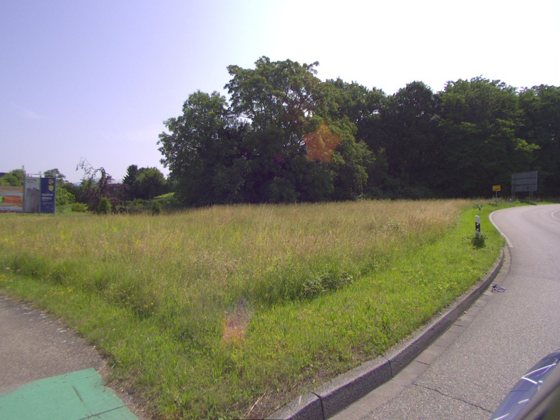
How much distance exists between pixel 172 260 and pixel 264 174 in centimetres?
3982

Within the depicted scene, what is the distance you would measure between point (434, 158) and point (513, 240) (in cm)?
5339

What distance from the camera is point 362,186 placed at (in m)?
53.5

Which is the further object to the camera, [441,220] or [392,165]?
[392,165]

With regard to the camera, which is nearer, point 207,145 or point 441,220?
point 441,220

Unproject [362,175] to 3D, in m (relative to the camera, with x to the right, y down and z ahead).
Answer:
(12.01, -4.90, 52.36)

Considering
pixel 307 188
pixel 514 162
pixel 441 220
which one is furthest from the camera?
pixel 514 162

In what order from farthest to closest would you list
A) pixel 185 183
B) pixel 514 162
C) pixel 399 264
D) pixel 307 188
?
pixel 514 162 → pixel 185 183 → pixel 307 188 → pixel 399 264

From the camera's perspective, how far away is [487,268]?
7688 mm

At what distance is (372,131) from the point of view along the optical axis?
65.5 m

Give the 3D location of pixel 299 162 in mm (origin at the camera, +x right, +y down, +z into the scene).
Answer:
(2234, -5517, 41935)

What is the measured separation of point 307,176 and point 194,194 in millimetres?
14741

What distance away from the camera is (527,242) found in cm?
1417

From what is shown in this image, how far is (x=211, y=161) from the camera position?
4400 cm

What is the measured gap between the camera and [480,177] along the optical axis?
62588 mm

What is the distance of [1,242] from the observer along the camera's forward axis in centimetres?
889

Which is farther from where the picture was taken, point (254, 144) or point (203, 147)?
point (203, 147)

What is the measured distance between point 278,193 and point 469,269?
1322 inches

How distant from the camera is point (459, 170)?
64046mm

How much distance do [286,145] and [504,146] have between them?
4060cm

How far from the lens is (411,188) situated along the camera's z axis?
201 feet

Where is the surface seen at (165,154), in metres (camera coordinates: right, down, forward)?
(-15.27, -7.05, 45.03)

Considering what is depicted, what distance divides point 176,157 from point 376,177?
32747 mm
